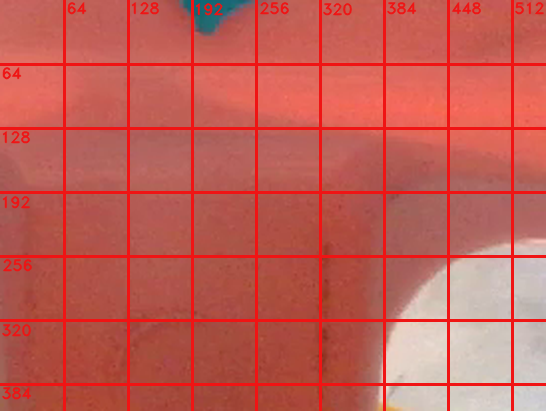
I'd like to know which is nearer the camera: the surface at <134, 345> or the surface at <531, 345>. surface at <134, 345>
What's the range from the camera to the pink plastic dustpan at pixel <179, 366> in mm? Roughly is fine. 53
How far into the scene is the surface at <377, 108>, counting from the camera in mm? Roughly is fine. 76
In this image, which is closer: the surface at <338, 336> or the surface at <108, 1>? surface at <338, 336>
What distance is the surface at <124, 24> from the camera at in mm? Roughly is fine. 86
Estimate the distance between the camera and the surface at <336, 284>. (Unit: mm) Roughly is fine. 53
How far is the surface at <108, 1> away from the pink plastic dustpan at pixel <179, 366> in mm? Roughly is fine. 48
